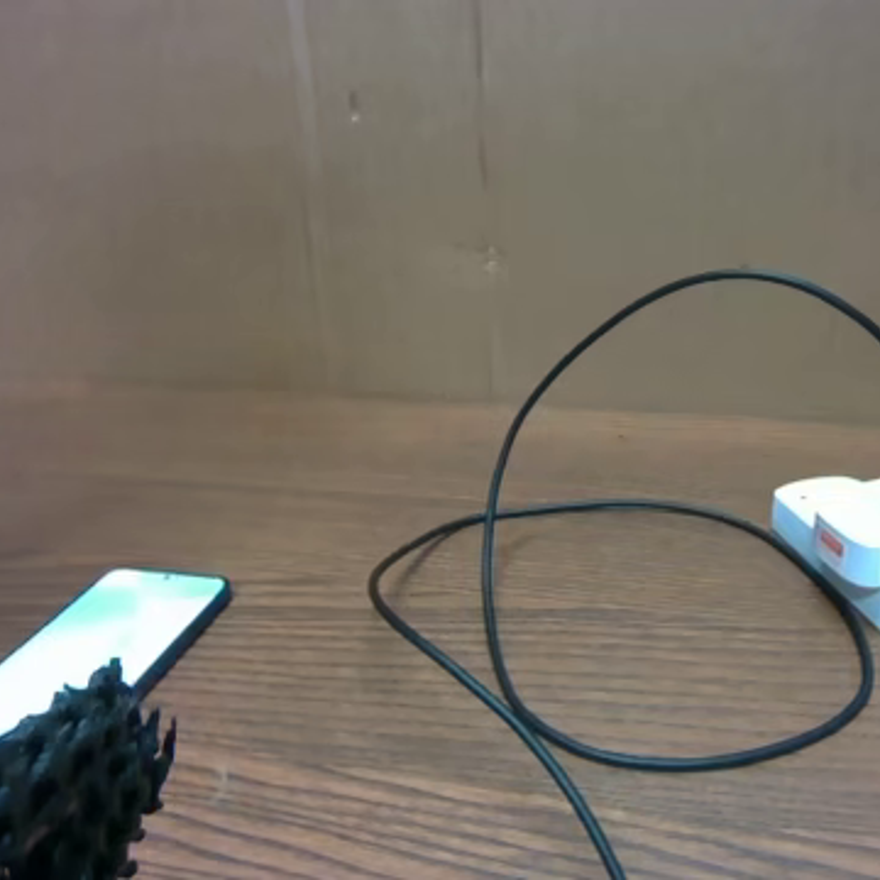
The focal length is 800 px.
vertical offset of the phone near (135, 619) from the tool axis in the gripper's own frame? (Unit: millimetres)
down: 175 mm
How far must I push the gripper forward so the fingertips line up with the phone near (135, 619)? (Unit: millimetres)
247 mm
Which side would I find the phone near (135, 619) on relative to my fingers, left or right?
left
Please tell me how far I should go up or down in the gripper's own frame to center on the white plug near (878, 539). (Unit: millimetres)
down: 126 mm
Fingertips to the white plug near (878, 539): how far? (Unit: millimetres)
314 mm
